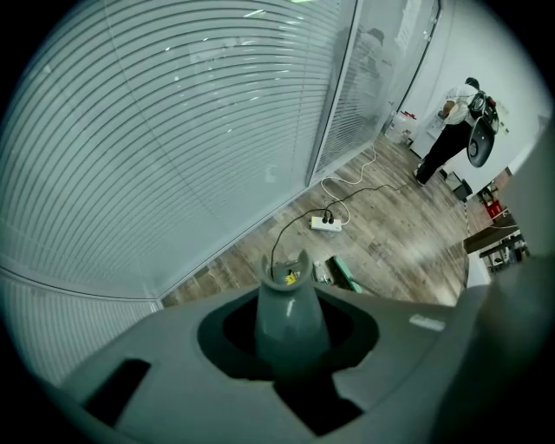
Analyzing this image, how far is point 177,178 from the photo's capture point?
1.029 ft

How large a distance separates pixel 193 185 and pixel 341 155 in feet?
3.82

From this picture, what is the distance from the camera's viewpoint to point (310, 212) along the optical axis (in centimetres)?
91.9

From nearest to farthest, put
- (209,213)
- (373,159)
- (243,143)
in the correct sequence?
1. (243,143)
2. (209,213)
3. (373,159)

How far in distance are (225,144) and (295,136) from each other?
0.33 m

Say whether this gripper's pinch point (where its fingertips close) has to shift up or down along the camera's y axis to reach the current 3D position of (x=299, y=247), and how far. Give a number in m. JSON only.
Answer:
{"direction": "down", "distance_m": 0.121}

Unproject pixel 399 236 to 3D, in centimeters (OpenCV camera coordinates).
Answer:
(97.4, 13.6, 85.0)

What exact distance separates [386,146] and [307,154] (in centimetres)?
179.3

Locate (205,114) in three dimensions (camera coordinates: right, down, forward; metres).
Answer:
(-0.185, -0.261, 0.244)

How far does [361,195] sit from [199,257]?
4.236 feet

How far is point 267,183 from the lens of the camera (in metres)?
0.66

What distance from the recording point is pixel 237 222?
0.72 metres

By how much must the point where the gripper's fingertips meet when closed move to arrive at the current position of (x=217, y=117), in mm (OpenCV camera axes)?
(-172, -321, 162)

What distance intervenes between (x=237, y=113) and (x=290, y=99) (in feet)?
0.68

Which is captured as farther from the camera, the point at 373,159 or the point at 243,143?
the point at 373,159

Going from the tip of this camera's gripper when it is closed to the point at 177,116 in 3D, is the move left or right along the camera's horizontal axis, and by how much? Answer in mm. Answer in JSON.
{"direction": "left", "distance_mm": 240}

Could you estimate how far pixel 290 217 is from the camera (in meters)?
0.90

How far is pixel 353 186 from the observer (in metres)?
1.06

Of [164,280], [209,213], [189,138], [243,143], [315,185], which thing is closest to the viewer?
[189,138]

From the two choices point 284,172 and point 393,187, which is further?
point 393,187

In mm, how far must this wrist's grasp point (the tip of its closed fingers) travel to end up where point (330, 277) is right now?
740

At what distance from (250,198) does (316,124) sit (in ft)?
1.63

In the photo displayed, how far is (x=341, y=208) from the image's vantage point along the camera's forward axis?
0.95 meters

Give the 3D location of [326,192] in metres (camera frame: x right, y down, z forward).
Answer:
(0.372, -0.216, 1.009)

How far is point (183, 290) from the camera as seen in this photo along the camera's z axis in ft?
2.11

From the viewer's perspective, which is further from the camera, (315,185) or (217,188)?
(315,185)

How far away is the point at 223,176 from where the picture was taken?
43.7 centimetres
